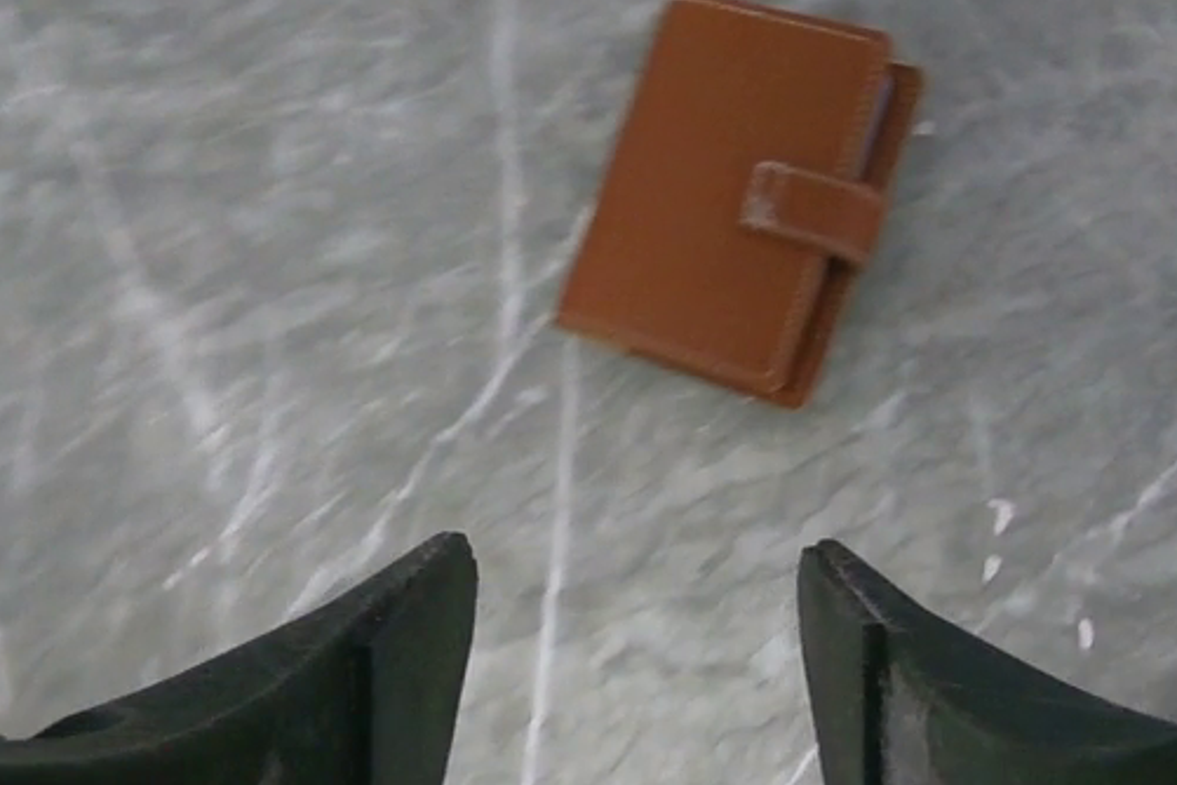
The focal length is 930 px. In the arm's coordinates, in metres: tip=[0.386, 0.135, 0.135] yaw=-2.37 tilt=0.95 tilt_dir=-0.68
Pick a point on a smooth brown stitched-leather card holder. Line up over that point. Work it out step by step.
Smooth brown stitched-leather card holder: pixel (724, 257)
Where the gripper would land: (727, 525)
Offset right in the image: about 0.001 m
Offset up in the image: about 0.074 m
Image right, in the arm's axes = (cos(yaw), sin(yaw)) = (cos(-2.37), sin(-2.37)) = (-0.717, -0.697)
Image up, in the arm's axes = (-sin(yaw), cos(yaw)) = (0.697, -0.717)
Move = offset right * image right + offset up * image up = 0.001 * (-0.717, -0.697) + 0.074 * (0.697, -0.717) = (0.051, -0.054) m
Target = tip + move = (0.386, 0.135) + (0.051, -0.054) = (0.437, 0.081) m
Distance to move = sqrt(0.051^2 + (-0.054)^2) = 0.074 m
Already lined up (within 0.02 m)? 0.074 >= 0.02, so no
